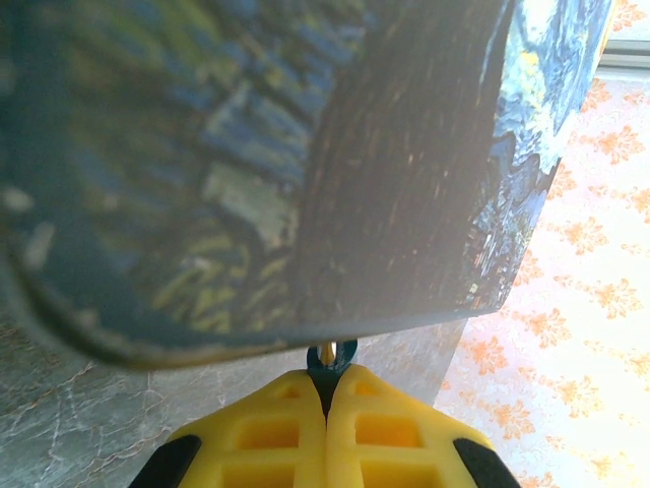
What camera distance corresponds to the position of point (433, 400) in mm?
526

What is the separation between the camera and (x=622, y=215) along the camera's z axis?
1.825 feet

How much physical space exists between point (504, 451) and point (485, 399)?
7.3 cm

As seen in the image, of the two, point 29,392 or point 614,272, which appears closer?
point 29,392

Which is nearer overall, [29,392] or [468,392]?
[29,392]

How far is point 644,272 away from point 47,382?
2.179 ft

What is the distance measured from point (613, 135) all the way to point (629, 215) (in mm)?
122

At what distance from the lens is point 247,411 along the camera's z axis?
0.072 metres

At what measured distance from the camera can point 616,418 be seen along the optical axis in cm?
51.4

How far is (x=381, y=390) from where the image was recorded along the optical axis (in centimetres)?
7.9

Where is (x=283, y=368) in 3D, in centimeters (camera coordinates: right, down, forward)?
(-1.7, 5.7, 18.6)

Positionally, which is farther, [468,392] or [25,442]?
[468,392]

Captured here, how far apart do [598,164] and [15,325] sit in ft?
2.303

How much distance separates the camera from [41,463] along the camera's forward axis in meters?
0.102

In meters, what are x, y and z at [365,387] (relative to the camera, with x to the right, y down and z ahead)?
(0.009, 0.029, 0.082)

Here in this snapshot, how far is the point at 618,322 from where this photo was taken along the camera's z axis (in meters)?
0.533

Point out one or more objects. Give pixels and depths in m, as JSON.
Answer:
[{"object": "grey marbled table", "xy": [71, 416], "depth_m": 0.104}, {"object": "padlock", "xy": [330, 357], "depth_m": 0.088}]

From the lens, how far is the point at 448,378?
0.619m
